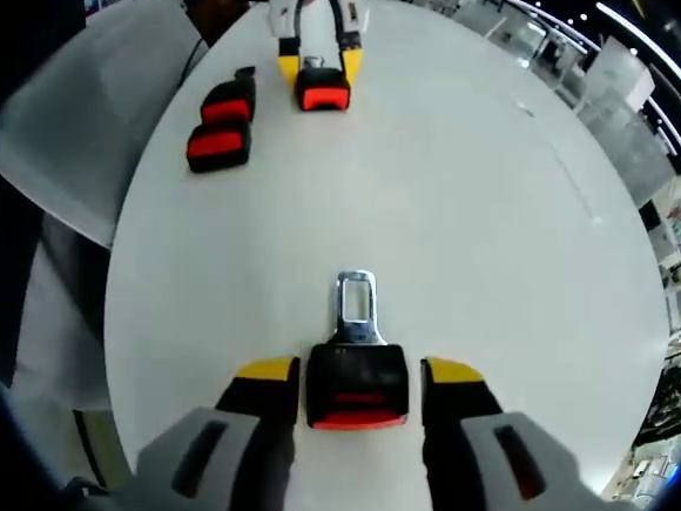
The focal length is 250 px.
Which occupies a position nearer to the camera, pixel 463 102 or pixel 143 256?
pixel 143 256

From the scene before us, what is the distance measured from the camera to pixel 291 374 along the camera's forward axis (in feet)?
0.29

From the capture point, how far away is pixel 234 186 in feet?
0.57

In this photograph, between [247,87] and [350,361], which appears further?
[247,87]

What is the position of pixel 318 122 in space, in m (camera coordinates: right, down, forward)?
(-0.022, -0.127, 0.214)

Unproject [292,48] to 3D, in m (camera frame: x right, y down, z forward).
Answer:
(-0.049, -0.204, 0.179)

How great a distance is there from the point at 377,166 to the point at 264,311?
14.4 centimetres

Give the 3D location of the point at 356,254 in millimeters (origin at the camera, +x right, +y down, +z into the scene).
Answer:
(10, -1, 163)

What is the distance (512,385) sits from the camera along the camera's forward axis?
0.14m

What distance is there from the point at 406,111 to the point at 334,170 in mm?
137

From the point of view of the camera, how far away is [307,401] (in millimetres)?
110

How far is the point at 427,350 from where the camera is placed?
0.467 feet

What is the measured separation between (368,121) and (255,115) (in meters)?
0.12

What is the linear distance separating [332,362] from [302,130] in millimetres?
193

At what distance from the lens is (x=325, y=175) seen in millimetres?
187

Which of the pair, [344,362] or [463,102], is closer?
[344,362]

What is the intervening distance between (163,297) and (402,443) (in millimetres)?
178

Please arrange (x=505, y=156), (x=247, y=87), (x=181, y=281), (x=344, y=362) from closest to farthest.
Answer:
(x=344, y=362)
(x=181, y=281)
(x=247, y=87)
(x=505, y=156)

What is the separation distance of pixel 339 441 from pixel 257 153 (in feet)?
0.72

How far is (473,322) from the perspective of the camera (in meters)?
0.15

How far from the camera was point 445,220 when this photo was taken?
0.18 m

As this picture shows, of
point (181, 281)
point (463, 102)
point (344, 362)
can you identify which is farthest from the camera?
point (463, 102)

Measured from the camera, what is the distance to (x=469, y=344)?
14.6 cm
